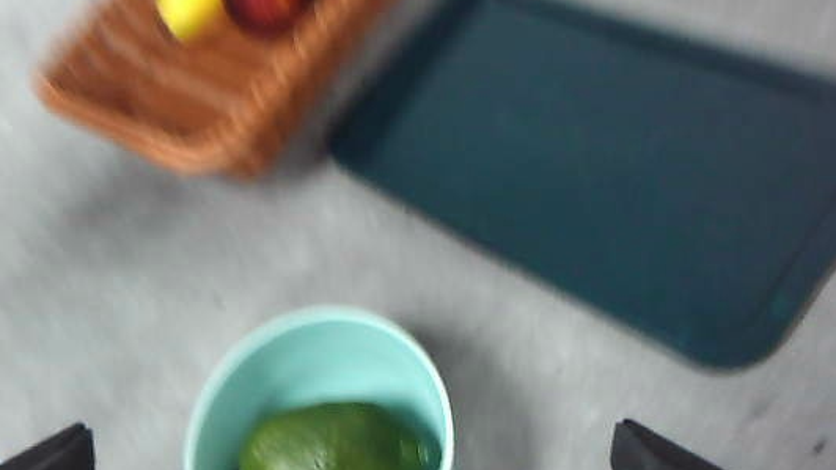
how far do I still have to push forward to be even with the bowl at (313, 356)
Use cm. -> Roughly 20.1 cm ahead of the tips.
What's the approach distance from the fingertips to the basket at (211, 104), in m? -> Roughly 0.389 m.
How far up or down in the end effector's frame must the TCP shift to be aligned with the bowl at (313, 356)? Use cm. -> Move 8.9 cm down.
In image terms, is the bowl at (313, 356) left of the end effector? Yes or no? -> Yes.
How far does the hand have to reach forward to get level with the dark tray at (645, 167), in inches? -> Close to 9.8 in.
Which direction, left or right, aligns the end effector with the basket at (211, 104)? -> That's left.
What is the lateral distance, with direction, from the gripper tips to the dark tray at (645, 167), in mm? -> 147 mm to the right, more or less.
